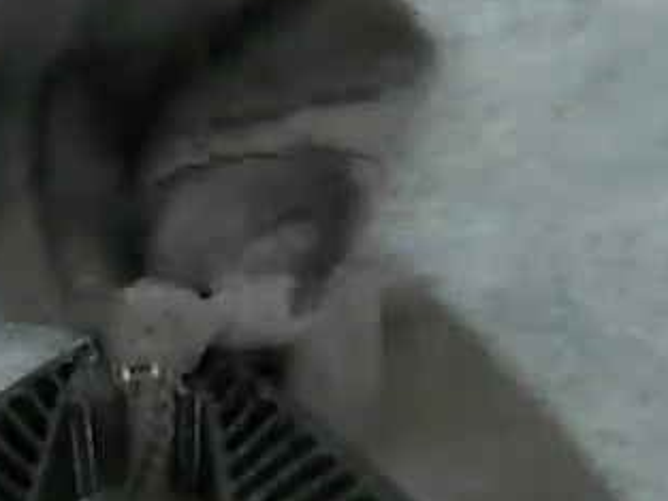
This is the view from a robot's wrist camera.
Input: what depth is pixel (504, 455) at
Give it in millimeters.
Output: 231 mm
Input: what depth is pixel (598, 280) at
Give it in millimeters.
Output: 250 mm
Input: Checking: how far is pixel (464, 67) from my camera right now? Give it in millimeters.
Output: 229 mm
Input: If I'm looking through this camera, how far away is pixel (504, 135)? Give it in millimeters.
Output: 235 mm
Input: Please give distance of pixel (504, 455) from pixel (528, 227). Give it in millimeters.
Output: 53 mm
Input: Estimate the distance between the camera and pixel (528, 227). Give it in millimeters.
Output: 241 mm
Input: Pixel (235, 435) vs pixel (656, 15), which is nearer the lens?
Output: Pixel (235, 435)
